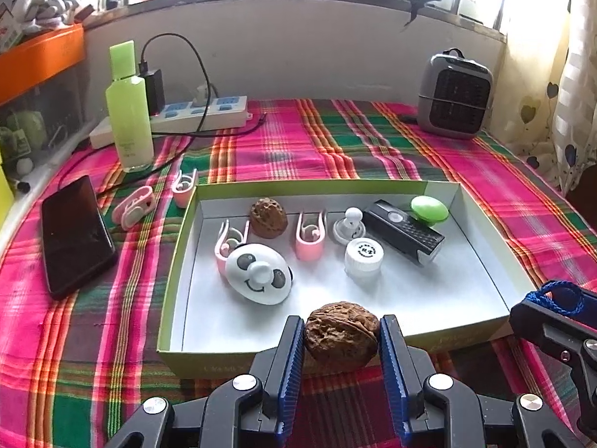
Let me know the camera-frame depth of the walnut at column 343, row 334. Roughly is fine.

around 0.11m

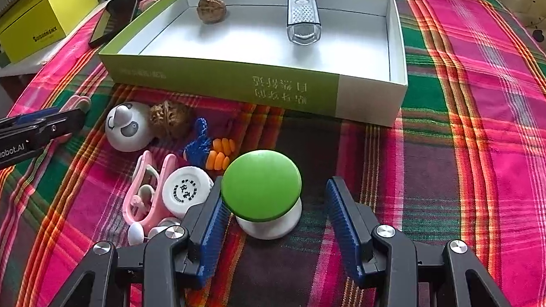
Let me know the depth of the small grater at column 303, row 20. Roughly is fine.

around 0.19m

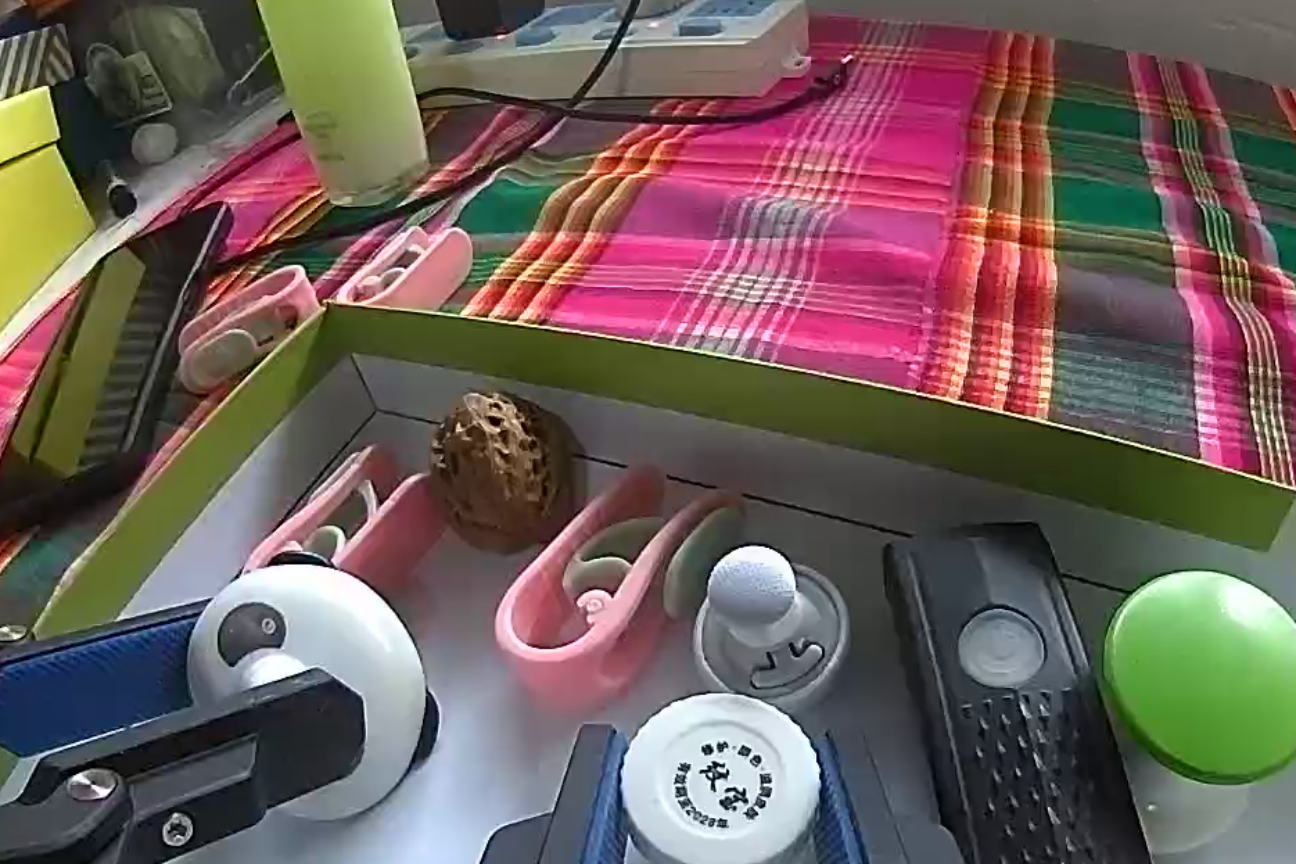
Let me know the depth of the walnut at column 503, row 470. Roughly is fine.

around 0.15m

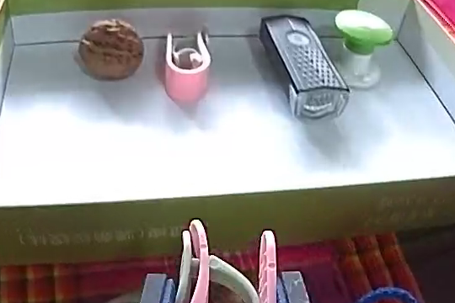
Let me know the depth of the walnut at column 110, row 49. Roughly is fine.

around 0.24m

